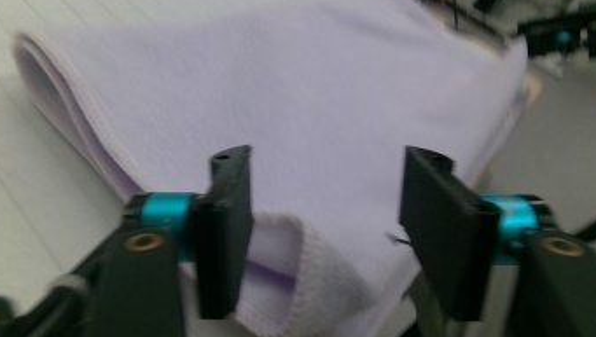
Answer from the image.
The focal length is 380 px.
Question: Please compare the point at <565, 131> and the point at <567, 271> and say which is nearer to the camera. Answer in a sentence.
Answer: It looks like the point at <567, 271> is nearer.

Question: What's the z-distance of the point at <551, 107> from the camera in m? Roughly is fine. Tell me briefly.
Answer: 2.51 m.

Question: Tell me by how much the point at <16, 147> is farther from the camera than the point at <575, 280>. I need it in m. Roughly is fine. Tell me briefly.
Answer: Around 0.08 m deeper.

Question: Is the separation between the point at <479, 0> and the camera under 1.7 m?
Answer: No.

